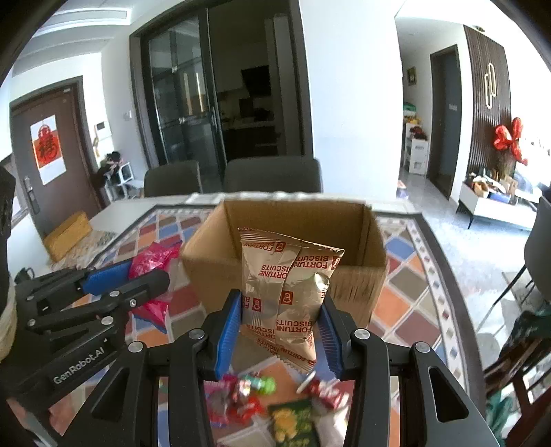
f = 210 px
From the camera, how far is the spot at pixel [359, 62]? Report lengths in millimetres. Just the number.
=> 884
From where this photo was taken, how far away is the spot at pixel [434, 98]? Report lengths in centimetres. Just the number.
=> 199.5
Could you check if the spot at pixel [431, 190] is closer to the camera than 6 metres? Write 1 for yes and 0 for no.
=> 1
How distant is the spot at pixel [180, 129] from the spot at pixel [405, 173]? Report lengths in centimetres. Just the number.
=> 321.5
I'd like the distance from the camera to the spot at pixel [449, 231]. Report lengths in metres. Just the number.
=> 1.584
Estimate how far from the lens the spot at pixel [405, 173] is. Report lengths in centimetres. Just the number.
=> 289.2
